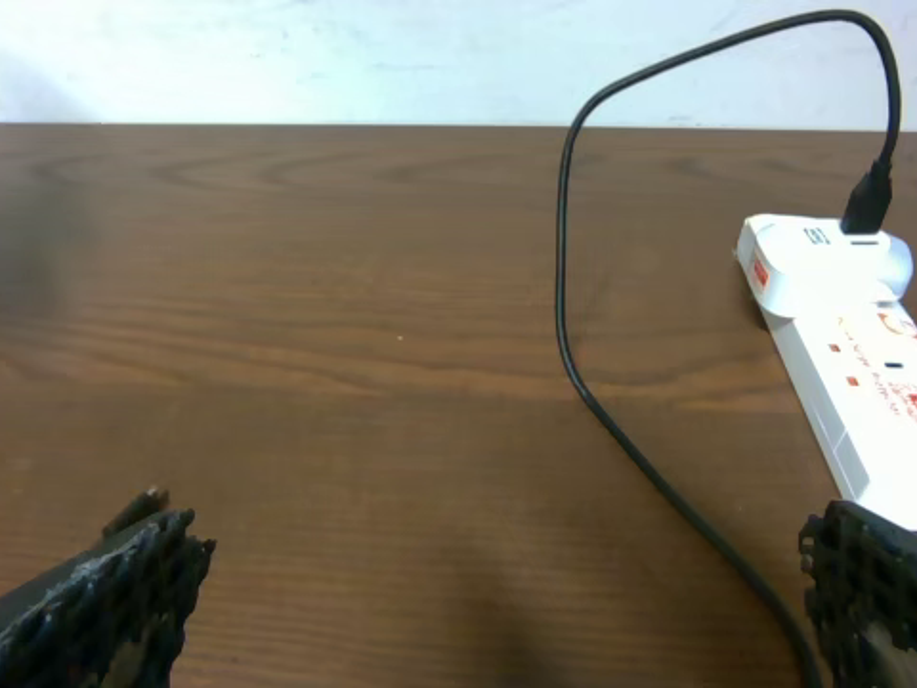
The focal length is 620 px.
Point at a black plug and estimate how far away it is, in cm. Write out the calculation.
Position in the image: (870, 199)
Edges: (858, 234), (882, 161)
Apparent span = √((882 − 858)² + (234 − 161)²) = 77 px
Actual span ≈ 3.4 cm
Depth = focal length × actual span / apparent span = 620 × 3.4 / 77 = 27.4 cm
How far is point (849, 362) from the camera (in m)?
0.277
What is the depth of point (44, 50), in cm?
56.3
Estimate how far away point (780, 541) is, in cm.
23.6
